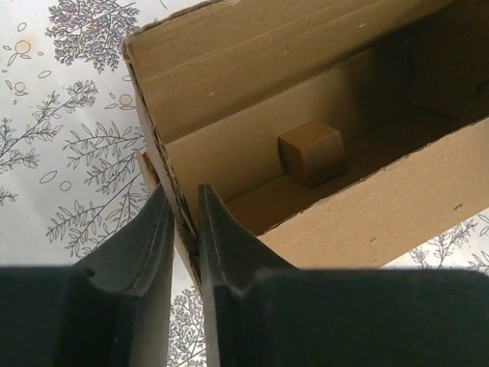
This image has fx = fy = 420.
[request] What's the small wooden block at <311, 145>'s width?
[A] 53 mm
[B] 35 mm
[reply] B
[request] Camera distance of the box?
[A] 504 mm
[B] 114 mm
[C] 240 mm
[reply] C
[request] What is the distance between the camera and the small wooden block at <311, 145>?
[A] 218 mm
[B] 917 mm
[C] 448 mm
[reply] A
